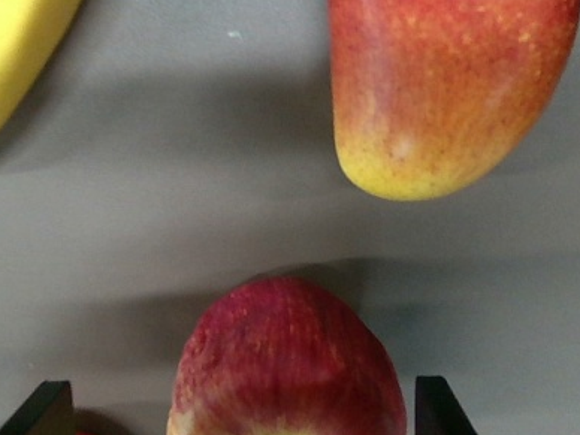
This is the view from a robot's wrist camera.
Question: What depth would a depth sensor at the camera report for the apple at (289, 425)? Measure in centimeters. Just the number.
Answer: 15.0

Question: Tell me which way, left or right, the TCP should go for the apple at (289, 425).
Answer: right

